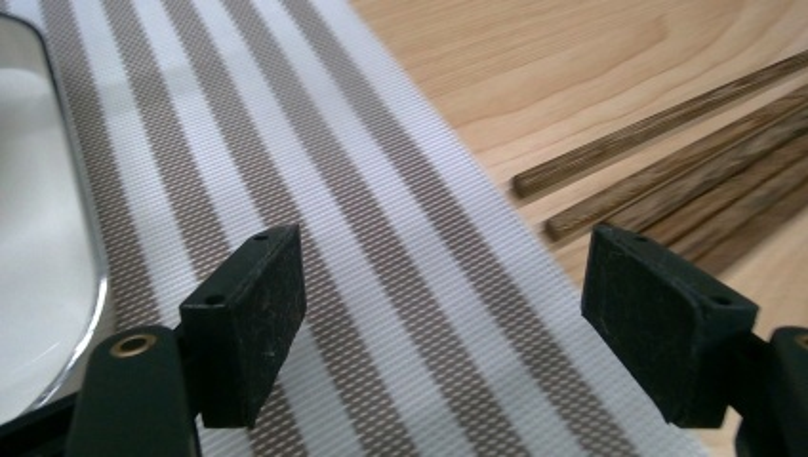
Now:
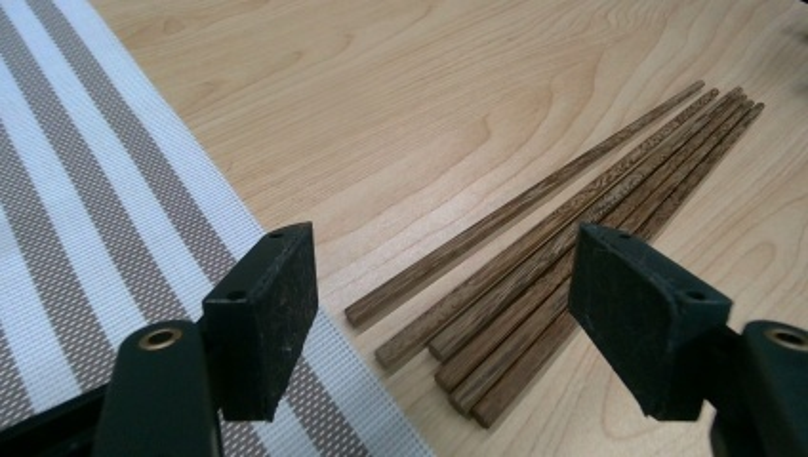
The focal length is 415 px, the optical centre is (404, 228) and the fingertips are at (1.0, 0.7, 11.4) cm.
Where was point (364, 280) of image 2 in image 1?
[531, 156]
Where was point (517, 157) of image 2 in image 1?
[698, 59]
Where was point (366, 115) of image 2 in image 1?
[528, 5]
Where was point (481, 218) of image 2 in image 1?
[656, 112]
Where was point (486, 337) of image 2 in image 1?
[673, 223]
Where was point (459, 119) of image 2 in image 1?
[631, 17]
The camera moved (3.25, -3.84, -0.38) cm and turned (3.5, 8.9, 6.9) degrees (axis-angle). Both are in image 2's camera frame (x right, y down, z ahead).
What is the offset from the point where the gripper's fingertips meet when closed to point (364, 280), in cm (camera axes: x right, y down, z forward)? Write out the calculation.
Match in image 1: (531, 156)
Lens distortion: small
With the camera's turn undone = (531, 156) rotated by (-3.5, -8.9, -6.9) degrees = (455, 173)
Disparity in y = 173 - 280 = -107 px
Pixels from centre = 173 - 228 = -55 px
Depth = (focal length * move down - pixels from centre * move ahead) / disparity = (415 * (-3.84) - (-55) * (-0.38)) / (-107) = (-1593.6 - 20.9) / (-107) = -1614.5 / (-107) = 15.1 cm
Right of the camera = (x - centre x) * depth / focal length = (364 - 404) * 15.1 / 415 = -1.5 cm
Down from the camera = (y - centre y) * depth / focal length = (280 - 228) * 15.1 / 415 = 1.9 cm
From the fingertips = (right, down, depth) - fingertips = (-1.5, 1.9, 15.1) - (1.0, 0.7, 11.4) = (-2.5, 1.2, 3.7) cm
Between the fingers? no
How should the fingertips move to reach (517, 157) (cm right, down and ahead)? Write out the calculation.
Match in image 1: (698, 59)
Lens distortion: small
With the camera's turn undone = (698, 59) rotated by (-3.5, -8.9, -6.9) degrees = (587, 74)
Disparity in y = 74 - 157 = -83 px
Pixels from centre = 74 - 228 = -154 px
Depth = (focal length * move down - pixels from centre * move ahead) / disparity = (415 * (-3.84) - (-154) * (-0.38)) / (-83) = (-1593.6 - 58.52) / (-83) = -1652.12 / (-83) = 19.9 cm
Right of the camera = (x - centre x) * depth / focal length = (517 - 404) * 19.9 / 415 = 5.4 cm
Down from the camera = (y - centre y) * depth / focal length = (157 - 228) * 19.9 / 415 = -3.4 cm
From the fingertips = (right, down, depth) - fingertips = (5.4, -3.4, 19.9) - (1.0, 0.7, 11.4) = (4.4, -4.1, 8.5) cm
Between the fingers? no
